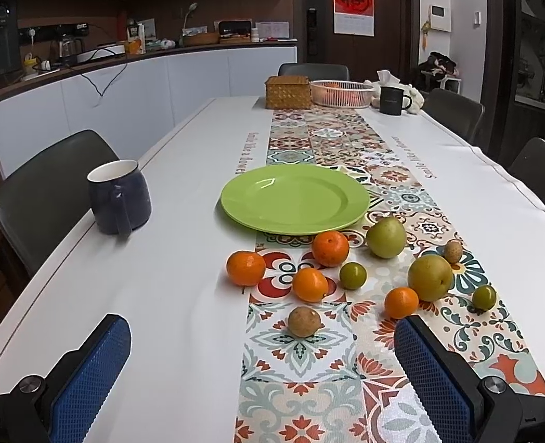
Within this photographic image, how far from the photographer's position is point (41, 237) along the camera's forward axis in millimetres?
413

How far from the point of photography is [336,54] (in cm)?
232.8

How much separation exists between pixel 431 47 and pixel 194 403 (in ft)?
8.975

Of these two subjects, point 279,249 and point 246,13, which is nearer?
point 279,249

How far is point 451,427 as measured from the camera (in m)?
0.061

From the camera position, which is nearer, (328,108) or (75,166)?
(75,166)

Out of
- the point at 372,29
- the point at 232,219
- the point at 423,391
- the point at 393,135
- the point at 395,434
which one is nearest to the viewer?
the point at 423,391

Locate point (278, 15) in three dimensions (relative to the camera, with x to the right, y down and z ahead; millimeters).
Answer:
(56, -1525, 2020)

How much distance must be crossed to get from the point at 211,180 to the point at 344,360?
1.354 feet

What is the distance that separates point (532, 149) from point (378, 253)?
57.0 cm

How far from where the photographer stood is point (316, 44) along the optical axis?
2.288 metres

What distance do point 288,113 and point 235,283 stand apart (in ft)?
2.693

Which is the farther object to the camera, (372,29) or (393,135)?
(372,29)

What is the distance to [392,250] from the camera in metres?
0.349

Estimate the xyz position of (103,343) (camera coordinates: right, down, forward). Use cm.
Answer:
(-5.3, 3.9, 8.6)

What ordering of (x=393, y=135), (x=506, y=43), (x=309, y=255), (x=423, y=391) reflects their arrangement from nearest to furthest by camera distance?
(x=423, y=391) < (x=309, y=255) < (x=393, y=135) < (x=506, y=43)

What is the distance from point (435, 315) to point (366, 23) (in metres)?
2.607

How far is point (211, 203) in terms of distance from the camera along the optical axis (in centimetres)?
49.9

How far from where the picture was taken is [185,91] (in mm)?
2073

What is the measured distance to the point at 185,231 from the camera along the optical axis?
16.99 inches

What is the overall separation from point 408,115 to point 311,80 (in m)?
0.606

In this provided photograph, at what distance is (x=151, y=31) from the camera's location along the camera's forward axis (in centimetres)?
206.9

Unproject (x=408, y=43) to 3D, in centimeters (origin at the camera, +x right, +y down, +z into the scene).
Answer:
(110.9, -143.7, 213.4)
